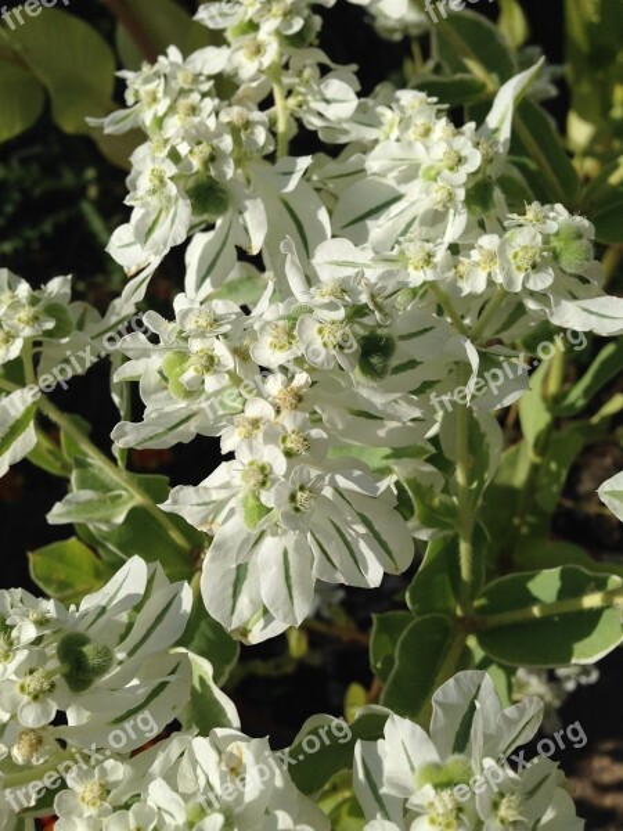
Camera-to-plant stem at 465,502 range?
around 32.6 centimeters
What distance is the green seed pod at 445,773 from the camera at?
around 27.9 centimeters
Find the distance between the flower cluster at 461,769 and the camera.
around 28.0 centimeters
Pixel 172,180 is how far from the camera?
around 32.7 centimeters
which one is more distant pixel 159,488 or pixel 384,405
pixel 159,488
